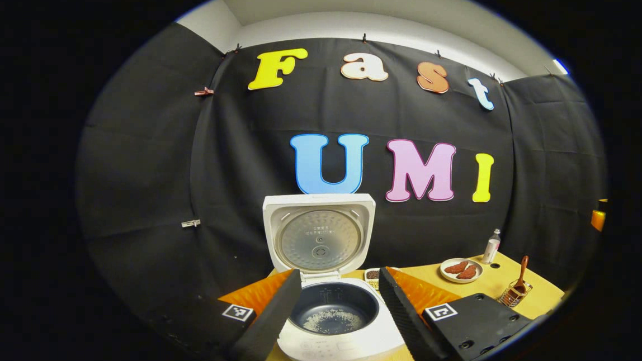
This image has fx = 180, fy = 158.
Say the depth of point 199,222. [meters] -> Close to 0.719 m.
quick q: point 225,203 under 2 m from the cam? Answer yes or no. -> yes
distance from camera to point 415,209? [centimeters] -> 70.8 cm or so.
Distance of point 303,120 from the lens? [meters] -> The depth is 0.734 m.
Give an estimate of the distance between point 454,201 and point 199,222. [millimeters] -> About 1260 mm, straight-line.
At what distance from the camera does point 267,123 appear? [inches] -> About 29.3 in from the camera.
